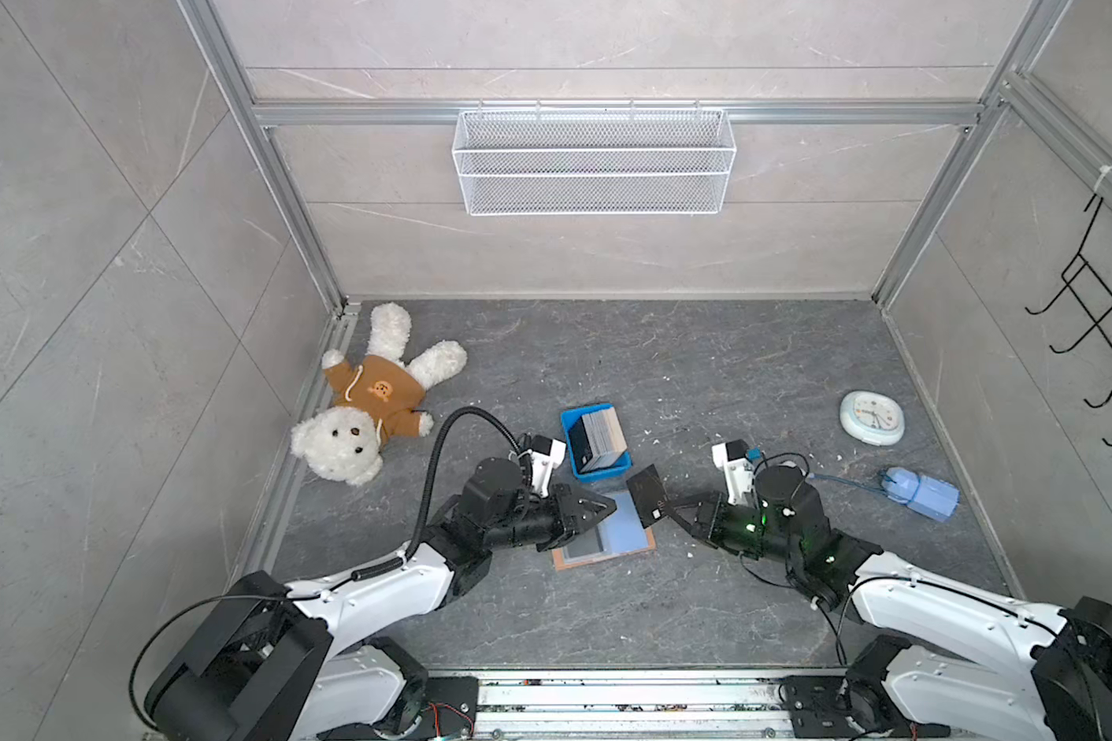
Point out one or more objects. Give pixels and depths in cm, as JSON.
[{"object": "blue card box", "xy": [594, 433], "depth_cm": 96.4}, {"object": "white round clock", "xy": [870, 418], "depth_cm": 101.1}, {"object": "white teddy bear brown shirt", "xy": [379, 395], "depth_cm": 97.8}, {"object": "stack of credit cards", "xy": [598, 439], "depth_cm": 95.4}, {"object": "blue dish brush toy", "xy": [914, 490], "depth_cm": 90.2}]
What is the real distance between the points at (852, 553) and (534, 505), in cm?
37.6
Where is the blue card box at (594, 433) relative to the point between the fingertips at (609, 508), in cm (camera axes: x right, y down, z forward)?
-1.8, -8.1, 16.1
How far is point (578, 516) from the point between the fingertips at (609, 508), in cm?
7.4
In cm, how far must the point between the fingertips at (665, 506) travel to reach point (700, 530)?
10.1
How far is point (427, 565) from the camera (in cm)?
58.8
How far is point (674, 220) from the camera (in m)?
1.122
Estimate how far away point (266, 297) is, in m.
1.015
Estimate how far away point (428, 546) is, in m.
0.625
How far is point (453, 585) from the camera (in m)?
0.620
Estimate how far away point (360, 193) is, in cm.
107.6
